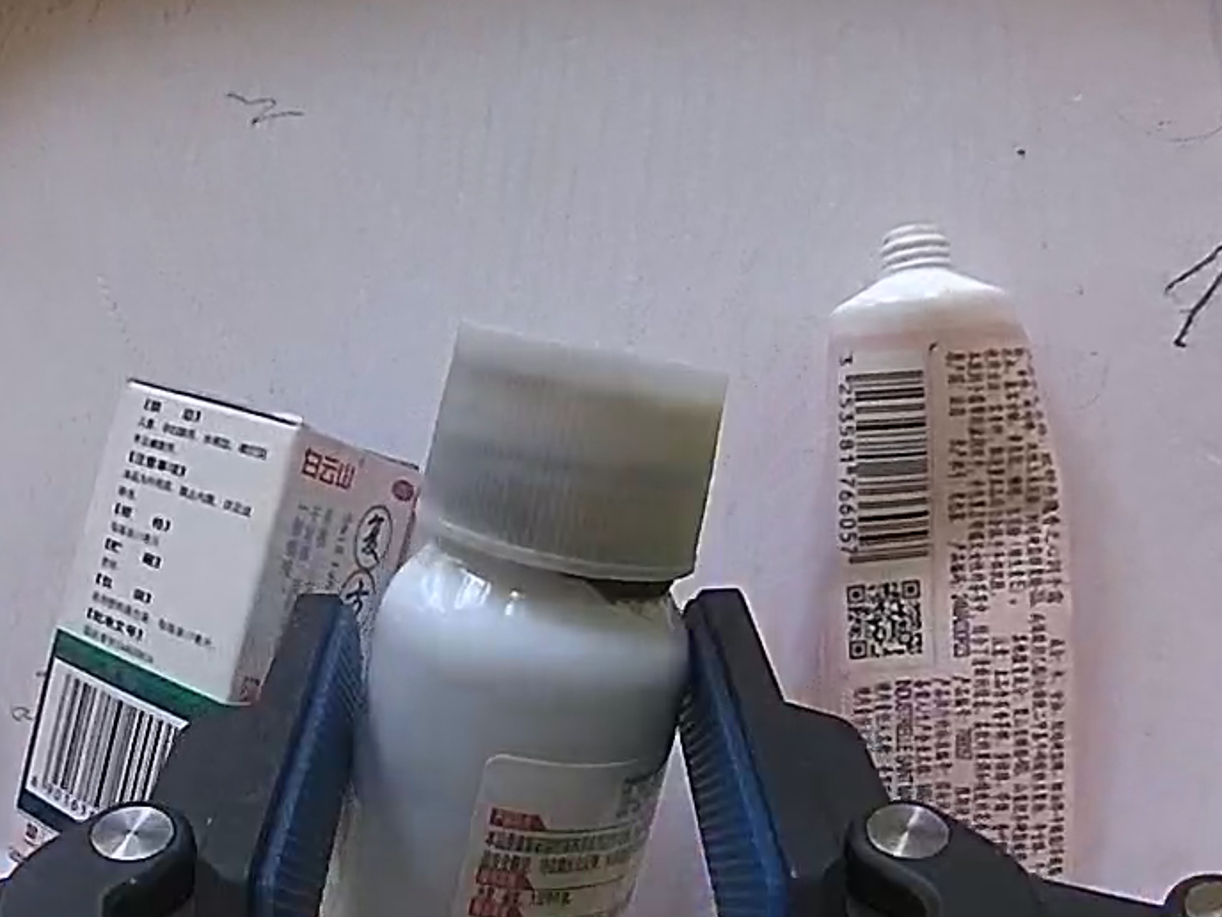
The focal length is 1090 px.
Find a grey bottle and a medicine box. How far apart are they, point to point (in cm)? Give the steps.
Grey bottle: at (524, 752), depth: about 9.7 cm
Medicine box: at (196, 574), depth: about 13.7 cm
Offset across the image: about 4.3 cm
Depth offset = 13.7 - 9.7 = 4.0 cm
Distance = sqrt(offset across the image^2 + depth offset^2) = sqrt(4.3^2 + 4.0^2) = 5.9 cm
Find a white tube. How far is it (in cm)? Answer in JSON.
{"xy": [960, 574], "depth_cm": 11.9}
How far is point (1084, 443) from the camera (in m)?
0.13
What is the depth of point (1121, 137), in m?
0.13
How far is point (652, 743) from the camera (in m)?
0.10
